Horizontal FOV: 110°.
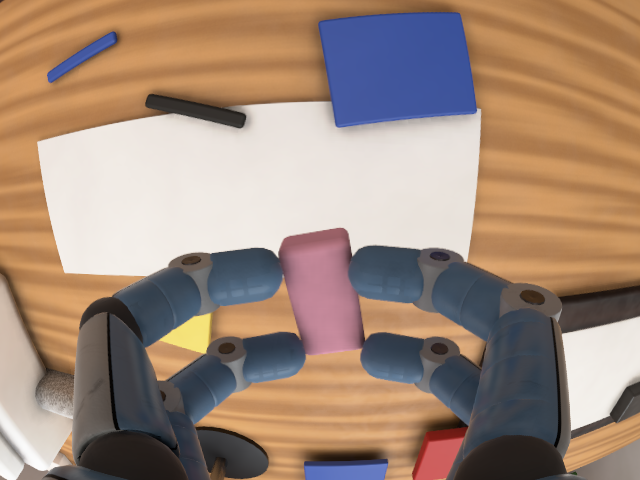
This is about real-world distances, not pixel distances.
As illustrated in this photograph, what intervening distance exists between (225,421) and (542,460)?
0.61 meters

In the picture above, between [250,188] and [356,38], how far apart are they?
0.20m

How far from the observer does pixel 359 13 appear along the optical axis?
305 millimetres

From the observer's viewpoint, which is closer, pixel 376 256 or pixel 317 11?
pixel 376 256

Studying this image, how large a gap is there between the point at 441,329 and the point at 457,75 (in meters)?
0.34

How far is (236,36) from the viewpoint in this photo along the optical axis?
1.034ft

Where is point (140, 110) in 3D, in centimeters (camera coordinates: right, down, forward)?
(-21.8, -15.8, 34.3)

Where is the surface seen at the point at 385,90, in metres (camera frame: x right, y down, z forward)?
(0.068, -0.155, 0.316)

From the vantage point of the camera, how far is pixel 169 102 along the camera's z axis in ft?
1.08

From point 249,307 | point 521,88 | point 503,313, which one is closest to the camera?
point 503,313

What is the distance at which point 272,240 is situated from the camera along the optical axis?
39.5cm

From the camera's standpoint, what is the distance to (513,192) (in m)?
0.37

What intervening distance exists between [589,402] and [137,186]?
3.056 ft

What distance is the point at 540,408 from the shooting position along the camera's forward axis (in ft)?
0.13

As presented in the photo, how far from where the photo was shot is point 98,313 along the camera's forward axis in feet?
0.23

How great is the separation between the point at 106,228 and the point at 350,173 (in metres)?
0.33

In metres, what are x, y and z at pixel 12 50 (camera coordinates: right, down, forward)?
(-0.478, -0.294, 0.296)

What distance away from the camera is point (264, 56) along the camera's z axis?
324 mm

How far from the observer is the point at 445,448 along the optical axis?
48.9 cm

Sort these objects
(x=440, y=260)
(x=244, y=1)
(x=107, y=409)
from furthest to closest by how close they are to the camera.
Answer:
(x=244, y=1)
(x=440, y=260)
(x=107, y=409)

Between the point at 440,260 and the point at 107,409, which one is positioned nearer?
the point at 107,409

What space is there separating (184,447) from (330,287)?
73 millimetres

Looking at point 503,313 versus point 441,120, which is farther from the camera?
point 441,120
